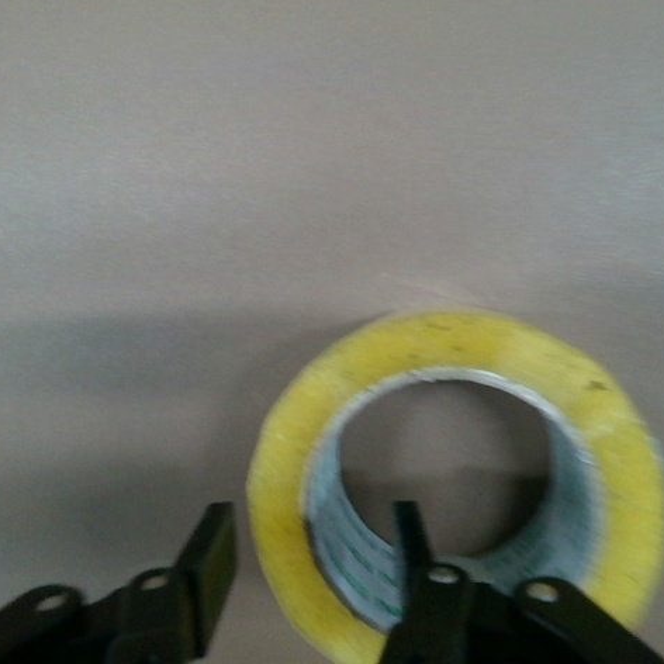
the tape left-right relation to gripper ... right
